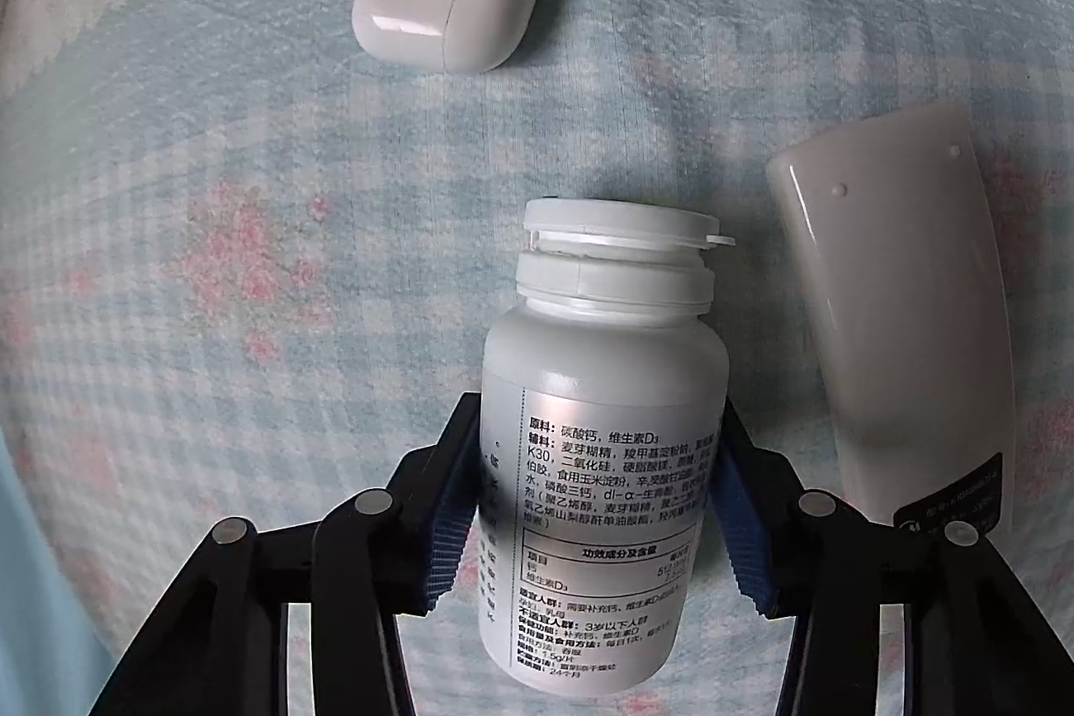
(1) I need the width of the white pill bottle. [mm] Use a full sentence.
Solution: The true width of the white pill bottle is 42 mm.
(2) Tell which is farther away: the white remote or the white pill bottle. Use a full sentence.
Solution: Between the white remote and the white pill bottle, the object deeper in the scene is the white remote.
